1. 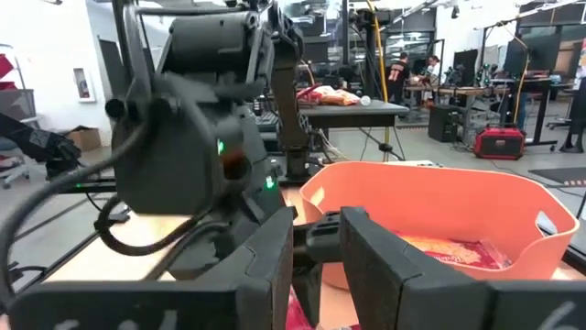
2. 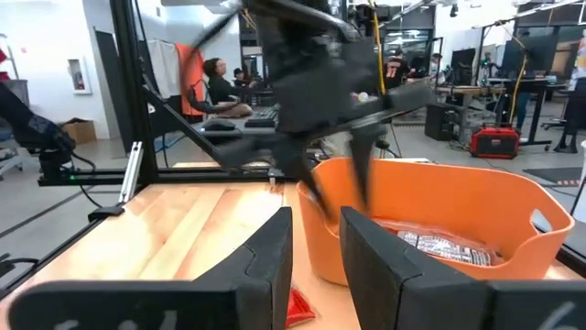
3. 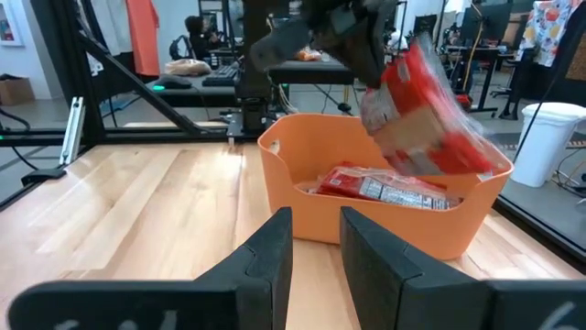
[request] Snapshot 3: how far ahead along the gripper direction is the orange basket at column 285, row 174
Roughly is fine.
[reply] 8 in
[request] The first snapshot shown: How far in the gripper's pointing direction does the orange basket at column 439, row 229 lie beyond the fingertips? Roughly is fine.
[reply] 12 in
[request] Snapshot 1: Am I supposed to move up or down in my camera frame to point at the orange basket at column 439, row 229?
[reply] down
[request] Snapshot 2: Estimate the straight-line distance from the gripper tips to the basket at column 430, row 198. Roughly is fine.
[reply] 16 in
